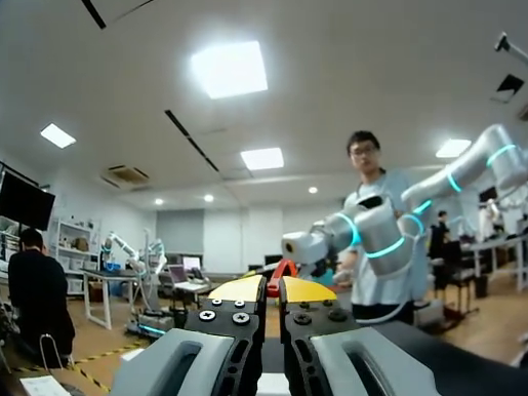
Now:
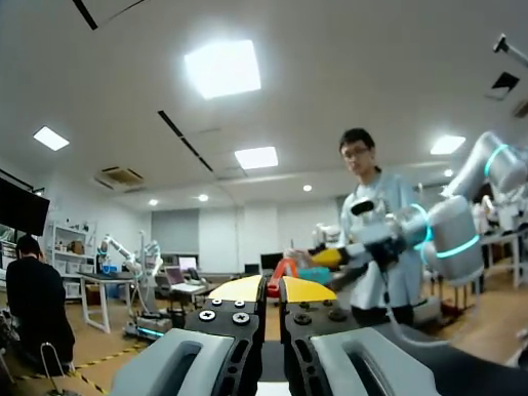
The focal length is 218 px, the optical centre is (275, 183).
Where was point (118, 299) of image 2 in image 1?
[121, 296]
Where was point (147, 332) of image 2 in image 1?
[148, 330]
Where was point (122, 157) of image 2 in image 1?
[129, 155]
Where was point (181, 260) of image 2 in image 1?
[186, 259]
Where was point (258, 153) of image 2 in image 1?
[264, 154]
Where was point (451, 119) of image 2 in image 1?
[457, 122]
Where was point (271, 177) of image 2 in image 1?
[276, 179]
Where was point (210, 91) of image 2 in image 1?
[217, 92]
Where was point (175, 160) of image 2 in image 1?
[181, 160]
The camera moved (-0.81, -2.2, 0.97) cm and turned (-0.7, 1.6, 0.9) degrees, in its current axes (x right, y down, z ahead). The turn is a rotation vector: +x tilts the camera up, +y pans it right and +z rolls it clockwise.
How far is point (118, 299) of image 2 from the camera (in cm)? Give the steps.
In image 1: (121, 296)
Lens distortion: too large to triangulate
Estimated depth ≈ 343.1 cm
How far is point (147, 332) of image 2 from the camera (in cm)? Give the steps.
In image 1: (148, 330)
Lens distortion: too large to triangulate
Estimated depth ≈ 176.3 cm
